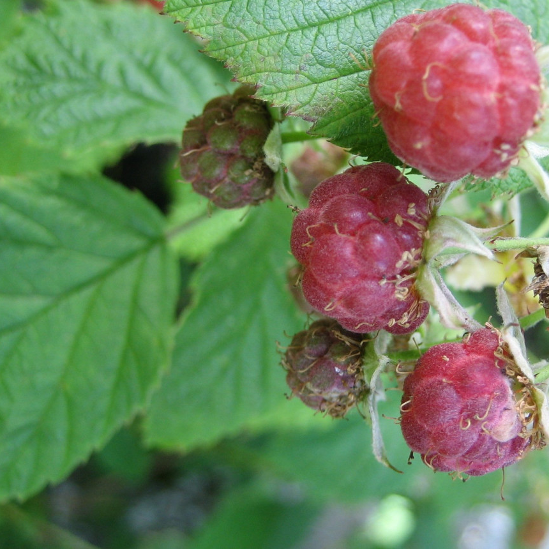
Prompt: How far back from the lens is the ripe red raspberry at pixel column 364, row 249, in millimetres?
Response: 80 mm.

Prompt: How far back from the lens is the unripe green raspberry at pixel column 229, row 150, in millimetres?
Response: 94 mm.

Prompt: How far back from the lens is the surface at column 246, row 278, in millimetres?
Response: 139 mm.

